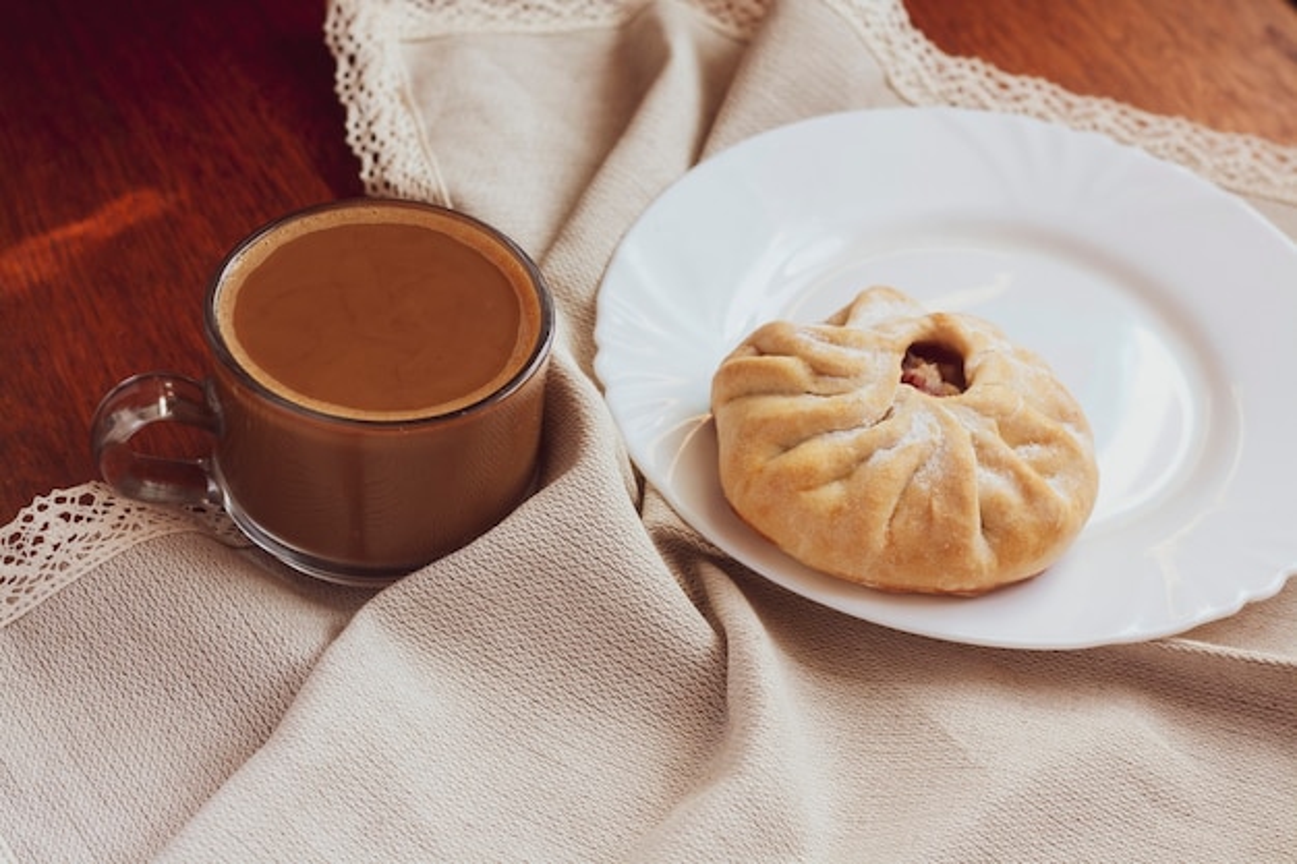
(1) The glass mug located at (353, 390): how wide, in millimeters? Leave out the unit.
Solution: 90
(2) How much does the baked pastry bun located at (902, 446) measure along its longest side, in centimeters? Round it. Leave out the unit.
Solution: 10
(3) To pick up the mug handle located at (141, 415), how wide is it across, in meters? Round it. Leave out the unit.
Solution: 0.03
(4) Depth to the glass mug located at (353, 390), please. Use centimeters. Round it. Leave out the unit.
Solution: 58
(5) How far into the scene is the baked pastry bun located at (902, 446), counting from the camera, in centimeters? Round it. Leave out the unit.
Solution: 61
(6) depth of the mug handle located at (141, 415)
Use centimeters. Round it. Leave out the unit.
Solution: 59
